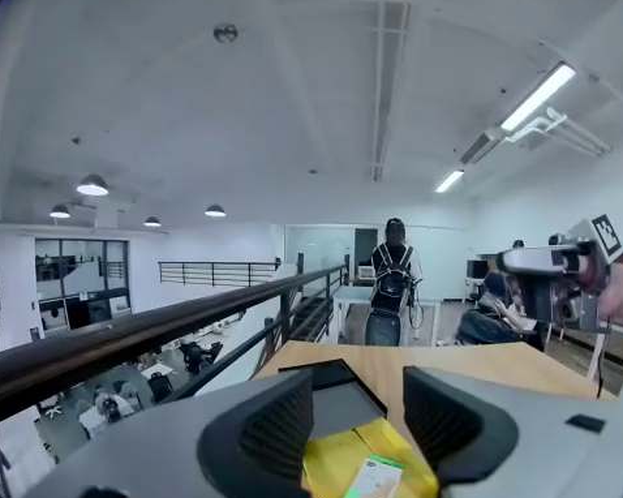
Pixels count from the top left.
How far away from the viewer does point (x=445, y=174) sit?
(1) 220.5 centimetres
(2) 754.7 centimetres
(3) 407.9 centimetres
(3) 407.9 centimetres
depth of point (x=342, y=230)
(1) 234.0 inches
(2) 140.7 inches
(1) 234.0 inches
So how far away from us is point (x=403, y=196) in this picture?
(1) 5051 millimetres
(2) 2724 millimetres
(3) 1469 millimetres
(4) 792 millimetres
(1) 5051 millimetres
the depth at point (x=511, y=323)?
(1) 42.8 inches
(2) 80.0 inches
(1) 42.8 inches
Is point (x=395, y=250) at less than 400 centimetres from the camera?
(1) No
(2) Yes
(2) Yes
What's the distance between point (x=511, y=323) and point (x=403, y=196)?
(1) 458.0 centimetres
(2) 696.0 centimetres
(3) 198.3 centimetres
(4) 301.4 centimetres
(1) 458.0 centimetres
